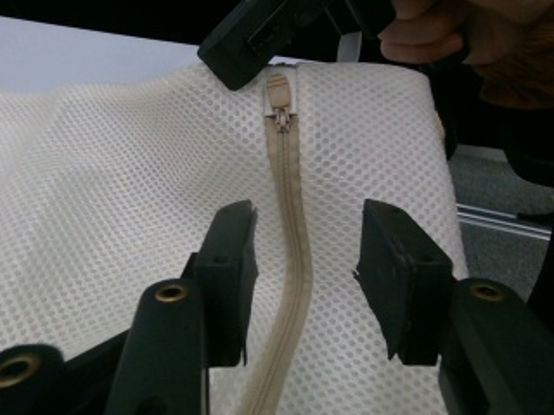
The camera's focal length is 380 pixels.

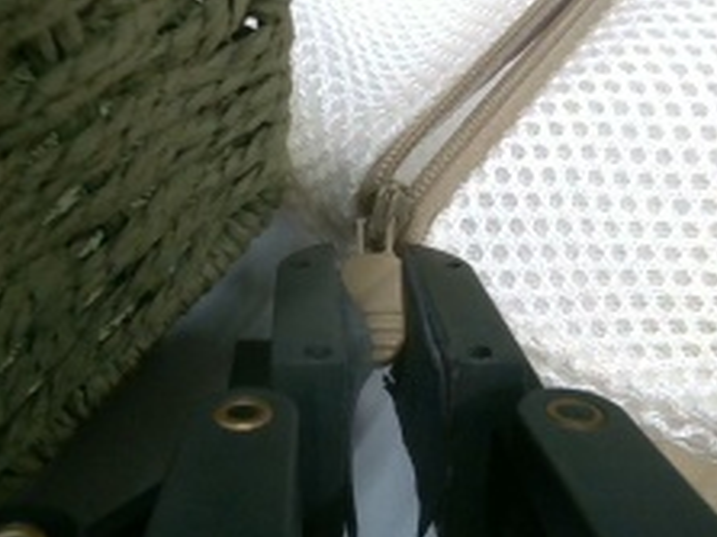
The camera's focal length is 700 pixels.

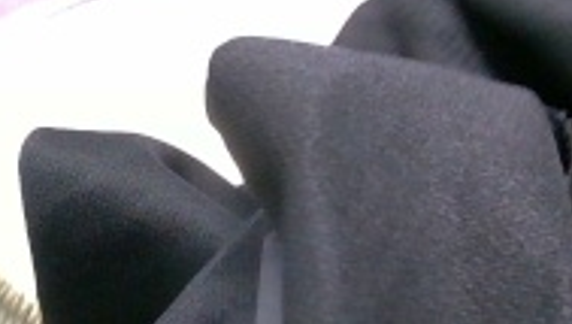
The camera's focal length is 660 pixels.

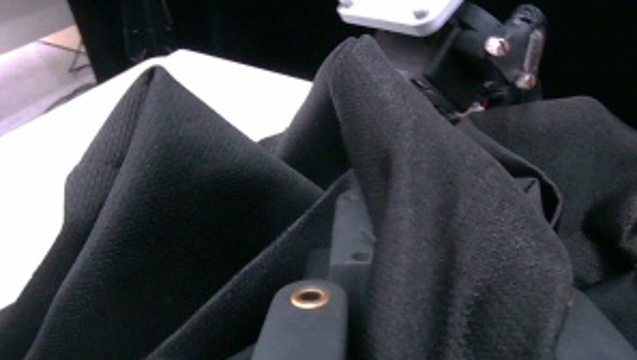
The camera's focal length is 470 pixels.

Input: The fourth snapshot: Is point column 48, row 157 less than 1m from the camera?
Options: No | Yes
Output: Yes
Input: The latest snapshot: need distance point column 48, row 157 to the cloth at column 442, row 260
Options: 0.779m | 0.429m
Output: 0.429m
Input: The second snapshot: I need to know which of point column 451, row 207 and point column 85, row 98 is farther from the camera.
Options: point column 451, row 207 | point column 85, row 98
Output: point column 451, row 207
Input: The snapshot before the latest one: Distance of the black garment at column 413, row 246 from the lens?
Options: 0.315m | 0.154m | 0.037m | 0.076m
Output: 0.076m
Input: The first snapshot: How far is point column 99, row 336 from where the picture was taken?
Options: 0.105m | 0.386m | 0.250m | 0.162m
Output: 0.162m
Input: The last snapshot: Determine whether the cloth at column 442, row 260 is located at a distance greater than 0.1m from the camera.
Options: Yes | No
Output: No
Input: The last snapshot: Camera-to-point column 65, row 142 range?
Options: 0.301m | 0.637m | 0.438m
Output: 0.438m
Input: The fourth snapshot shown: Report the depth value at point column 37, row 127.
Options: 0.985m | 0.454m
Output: 0.454m
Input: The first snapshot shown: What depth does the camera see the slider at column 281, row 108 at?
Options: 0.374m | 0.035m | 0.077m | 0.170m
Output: 0.170m
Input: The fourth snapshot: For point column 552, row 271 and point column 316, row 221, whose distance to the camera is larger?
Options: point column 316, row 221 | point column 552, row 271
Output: point column 316, row 221
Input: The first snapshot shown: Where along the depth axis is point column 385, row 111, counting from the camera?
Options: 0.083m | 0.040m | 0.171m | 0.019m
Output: 0.171m
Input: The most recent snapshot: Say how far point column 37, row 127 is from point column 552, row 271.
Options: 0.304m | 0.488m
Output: 0.488m
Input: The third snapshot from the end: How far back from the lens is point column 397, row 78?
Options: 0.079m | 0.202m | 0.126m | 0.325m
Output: 0.126m
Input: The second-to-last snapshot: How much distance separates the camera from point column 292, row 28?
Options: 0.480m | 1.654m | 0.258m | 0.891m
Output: 0.480m
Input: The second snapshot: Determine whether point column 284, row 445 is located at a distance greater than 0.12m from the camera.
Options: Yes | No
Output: No
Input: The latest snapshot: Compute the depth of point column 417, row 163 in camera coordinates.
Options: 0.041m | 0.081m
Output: 0.081m
